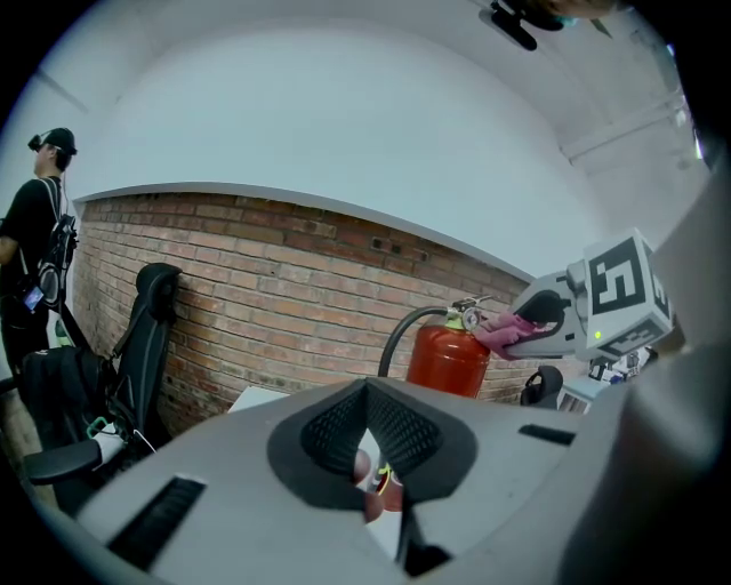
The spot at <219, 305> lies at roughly 53.0 centimeters from the camera.
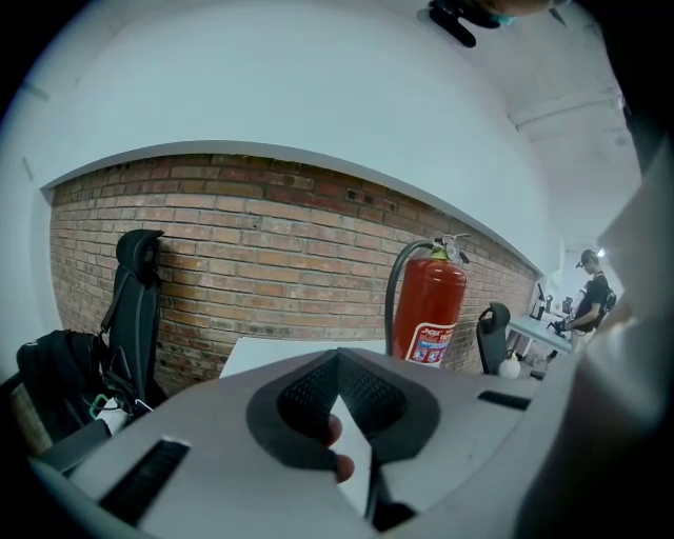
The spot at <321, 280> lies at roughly 62.4 centimeters from the camera.
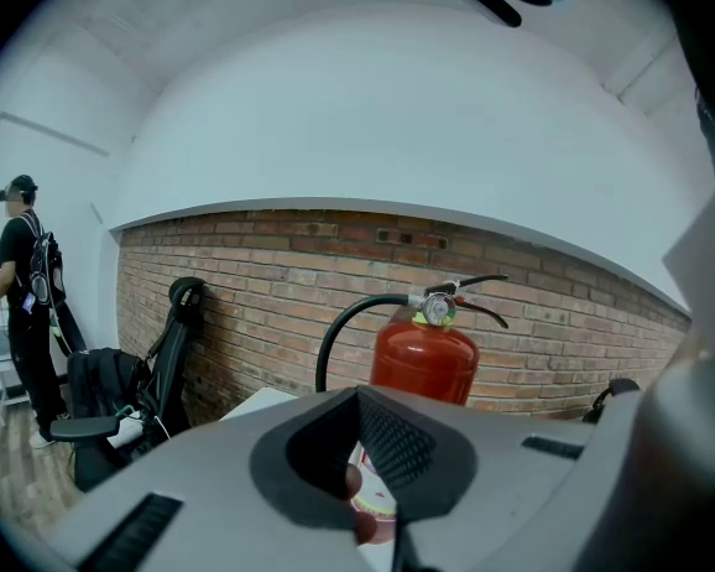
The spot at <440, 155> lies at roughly 43.3 centimeters from the camera.
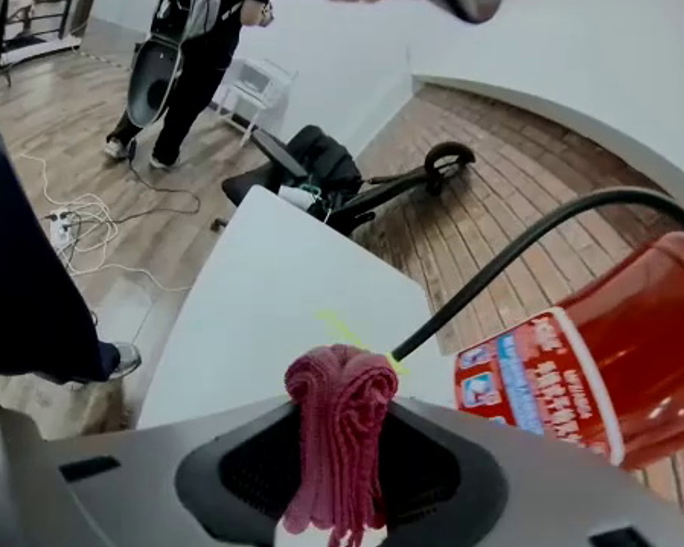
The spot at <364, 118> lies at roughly 204.5 centimeters from the camera.
